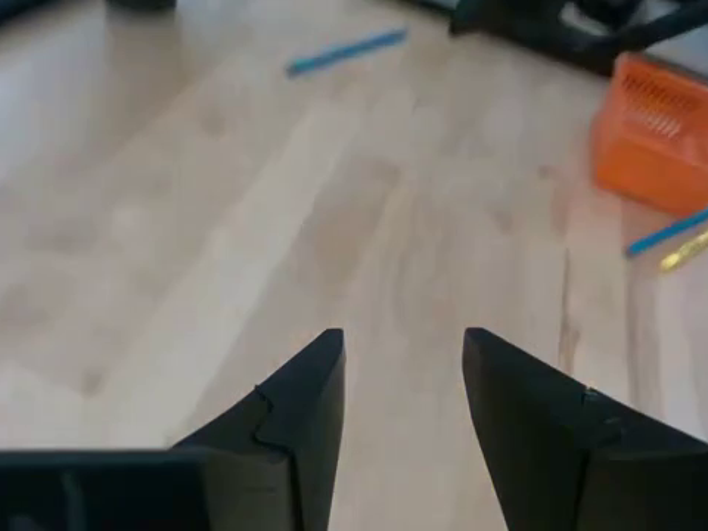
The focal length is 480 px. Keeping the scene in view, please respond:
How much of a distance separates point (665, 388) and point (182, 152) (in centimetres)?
36.7

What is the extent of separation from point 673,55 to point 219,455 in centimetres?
75.0

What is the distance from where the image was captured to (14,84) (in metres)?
0.359

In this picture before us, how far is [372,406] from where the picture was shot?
0.259 m

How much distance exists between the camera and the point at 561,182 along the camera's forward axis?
413mm

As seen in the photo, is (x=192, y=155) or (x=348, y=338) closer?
(x=348, y=338)

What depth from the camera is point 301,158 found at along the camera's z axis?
0.368 meters

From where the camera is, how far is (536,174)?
412 mm

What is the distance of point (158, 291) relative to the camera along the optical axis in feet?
0.910

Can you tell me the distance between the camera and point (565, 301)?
1.084 ft

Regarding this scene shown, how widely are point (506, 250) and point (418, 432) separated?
16.0 centimetres

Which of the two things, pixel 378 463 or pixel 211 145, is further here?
pixel 211 145

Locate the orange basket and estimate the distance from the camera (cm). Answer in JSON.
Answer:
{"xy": [665, 126], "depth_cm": 48.6}

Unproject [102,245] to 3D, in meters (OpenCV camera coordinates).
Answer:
(-0.151, -0.012, 0.289)

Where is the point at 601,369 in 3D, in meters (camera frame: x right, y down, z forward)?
(0.159, 0.067, 0.301)

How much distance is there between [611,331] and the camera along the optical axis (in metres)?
0.322

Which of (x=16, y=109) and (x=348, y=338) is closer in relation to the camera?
(x=348, y=338)

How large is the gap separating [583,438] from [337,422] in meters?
0.045
